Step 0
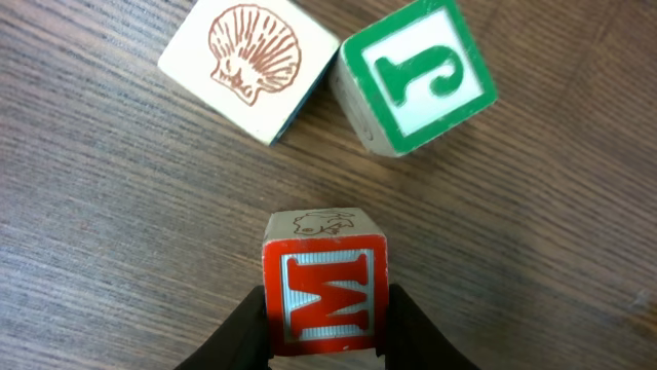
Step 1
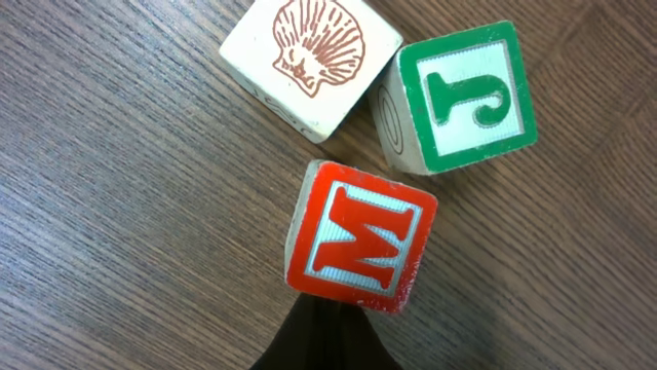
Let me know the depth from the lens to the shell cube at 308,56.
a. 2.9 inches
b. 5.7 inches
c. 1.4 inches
a.
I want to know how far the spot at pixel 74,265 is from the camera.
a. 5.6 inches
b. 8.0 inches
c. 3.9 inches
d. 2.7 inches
c.
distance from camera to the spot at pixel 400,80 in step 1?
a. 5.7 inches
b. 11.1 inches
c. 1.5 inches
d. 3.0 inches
d.
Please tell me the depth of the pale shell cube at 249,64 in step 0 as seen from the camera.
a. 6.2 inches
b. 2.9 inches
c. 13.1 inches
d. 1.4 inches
b.
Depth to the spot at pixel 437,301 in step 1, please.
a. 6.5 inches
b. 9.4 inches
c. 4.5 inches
c.
